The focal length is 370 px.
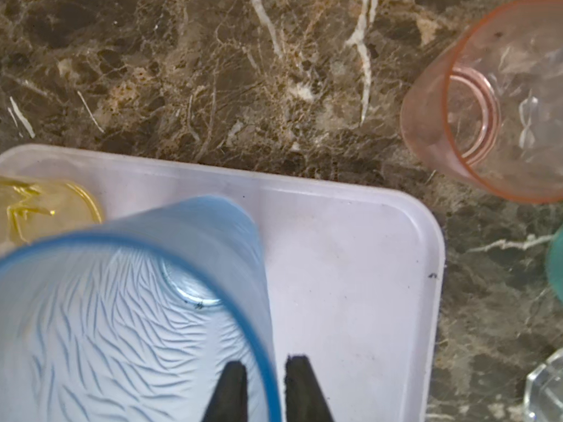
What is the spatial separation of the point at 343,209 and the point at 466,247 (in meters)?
0.078

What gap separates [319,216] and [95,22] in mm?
172

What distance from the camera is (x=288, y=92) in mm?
214

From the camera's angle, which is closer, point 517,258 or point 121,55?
point 121,55

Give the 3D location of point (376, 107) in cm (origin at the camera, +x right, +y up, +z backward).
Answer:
(5.6, 5.8, -21.6)

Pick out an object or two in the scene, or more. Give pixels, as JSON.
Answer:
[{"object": "pink glass", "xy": [527, 105]}]

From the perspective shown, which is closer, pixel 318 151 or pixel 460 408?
pixel 318 151

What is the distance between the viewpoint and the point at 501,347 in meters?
0.239

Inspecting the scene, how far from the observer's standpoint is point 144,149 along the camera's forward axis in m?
0.217

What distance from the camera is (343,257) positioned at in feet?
0.737

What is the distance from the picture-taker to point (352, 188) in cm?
21.1

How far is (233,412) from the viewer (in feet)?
0.257

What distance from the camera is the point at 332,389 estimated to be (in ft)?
0.776

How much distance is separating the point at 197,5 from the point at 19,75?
0.115m

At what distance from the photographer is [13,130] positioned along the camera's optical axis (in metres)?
0.213

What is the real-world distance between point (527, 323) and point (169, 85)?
254mm

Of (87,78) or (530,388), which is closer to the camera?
(87,78)

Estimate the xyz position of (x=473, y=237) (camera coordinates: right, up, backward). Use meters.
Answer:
(0.114, -0.013, -0.229)
